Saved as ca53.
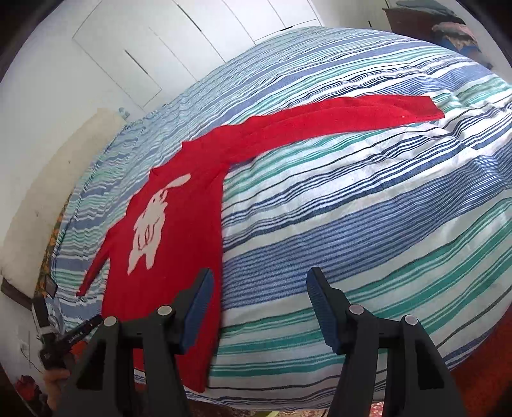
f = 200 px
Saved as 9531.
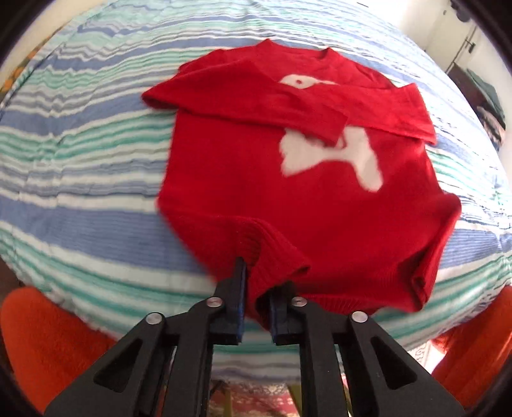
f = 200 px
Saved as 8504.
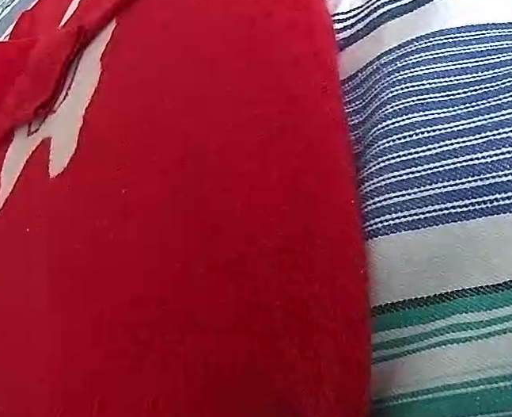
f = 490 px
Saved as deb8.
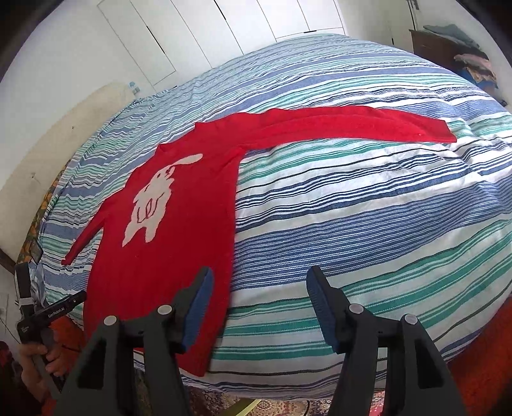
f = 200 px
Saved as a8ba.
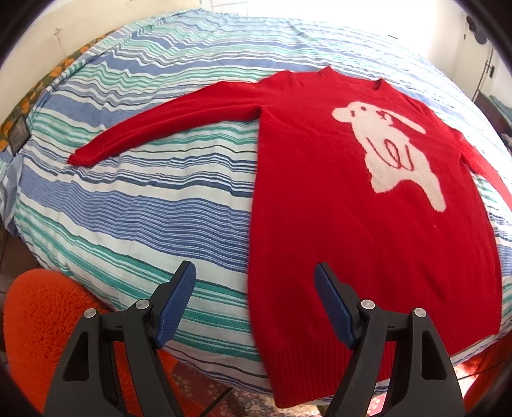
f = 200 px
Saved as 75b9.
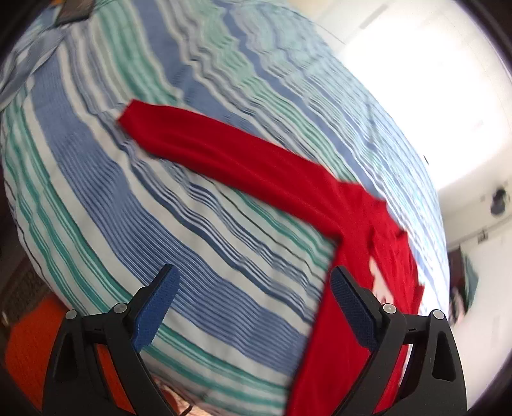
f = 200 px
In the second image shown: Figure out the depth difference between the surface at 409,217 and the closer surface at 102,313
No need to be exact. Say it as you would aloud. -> Forty millimetres.
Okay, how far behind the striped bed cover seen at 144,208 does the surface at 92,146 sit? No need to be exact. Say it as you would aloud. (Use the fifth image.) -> Seventy-six millimetres.
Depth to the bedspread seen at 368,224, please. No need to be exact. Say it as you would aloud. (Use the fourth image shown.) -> One hundred forty-eight millimetres.
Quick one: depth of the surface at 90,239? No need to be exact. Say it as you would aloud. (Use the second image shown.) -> One hundred forty-six millimetres.
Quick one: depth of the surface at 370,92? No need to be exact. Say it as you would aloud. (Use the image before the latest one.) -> Two hundred seventy-seven millimetres.
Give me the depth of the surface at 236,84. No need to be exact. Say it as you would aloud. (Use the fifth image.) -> Two hundred seventy-six millimetres.
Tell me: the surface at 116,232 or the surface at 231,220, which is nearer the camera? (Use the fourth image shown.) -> The surface at 231,220.
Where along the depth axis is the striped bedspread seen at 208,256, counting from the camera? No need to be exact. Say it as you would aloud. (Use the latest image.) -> One hundred seventy-five millimetres.
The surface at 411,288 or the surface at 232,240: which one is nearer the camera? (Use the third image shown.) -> The surface at 411,288.
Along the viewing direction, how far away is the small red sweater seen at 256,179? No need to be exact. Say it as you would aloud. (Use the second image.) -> One hundred seventy-three millimetres.
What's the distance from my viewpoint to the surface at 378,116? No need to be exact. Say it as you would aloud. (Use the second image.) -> Two hundred fifteen millimetres.
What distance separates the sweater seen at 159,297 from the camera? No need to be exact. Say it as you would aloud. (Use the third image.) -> One hundred forty-five millimetres.
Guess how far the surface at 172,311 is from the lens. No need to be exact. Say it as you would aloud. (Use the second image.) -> One hundred thirty-two millimetres.
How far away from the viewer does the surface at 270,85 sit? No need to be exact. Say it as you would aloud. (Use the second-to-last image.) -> Two hundred eighty-four millimetres.
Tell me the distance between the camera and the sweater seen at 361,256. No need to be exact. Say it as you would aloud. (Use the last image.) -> Two hundred ninety-one millimetres.
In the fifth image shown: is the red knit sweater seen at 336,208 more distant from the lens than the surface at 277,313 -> Yes.
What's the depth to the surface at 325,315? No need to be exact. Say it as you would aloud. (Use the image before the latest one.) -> One hundred fifteen millimetres.
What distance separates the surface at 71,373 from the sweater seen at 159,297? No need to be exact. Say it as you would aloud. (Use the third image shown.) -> Fifty-seven millimetres.
